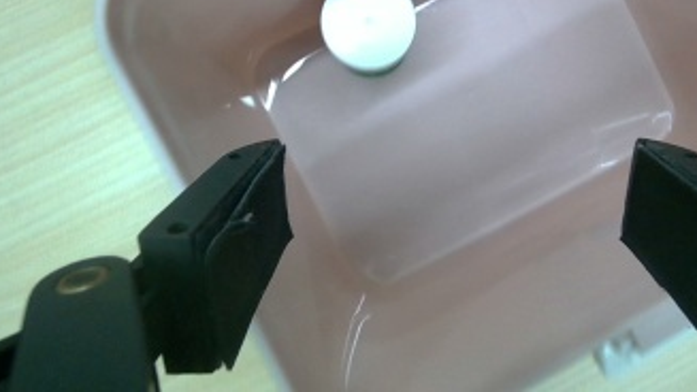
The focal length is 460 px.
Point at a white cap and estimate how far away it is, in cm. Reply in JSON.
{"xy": [369, 22], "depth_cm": 19.6}
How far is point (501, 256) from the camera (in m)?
0.252
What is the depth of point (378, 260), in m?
0.254
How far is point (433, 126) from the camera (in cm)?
25.4
